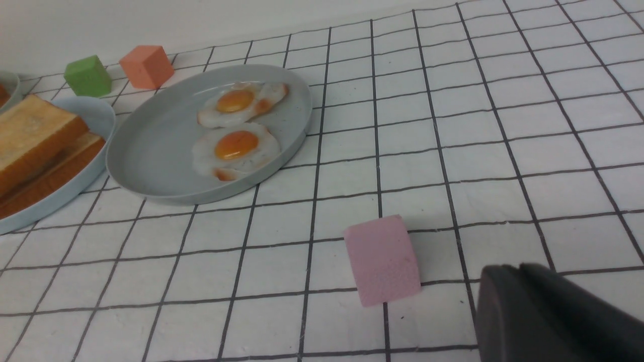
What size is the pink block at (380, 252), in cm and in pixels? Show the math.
True span ≈ 4.7 cm
Edge pixels: (372, 220), (393, 299)
Span in the image = √((393 - 372)² + (299 - 220)²) = 82 px
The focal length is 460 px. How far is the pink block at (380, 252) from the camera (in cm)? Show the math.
Depth = focal length · true span / span in the image = 460 · 4.7 / 82 = 26.4 cm
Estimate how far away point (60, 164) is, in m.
0.402
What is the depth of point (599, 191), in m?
0.295
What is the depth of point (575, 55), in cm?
40.3
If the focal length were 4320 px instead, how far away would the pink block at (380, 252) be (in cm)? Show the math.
Depth = focal length · true span / span in the image = 4320 · 4.7 / 82 = 247.6 cm
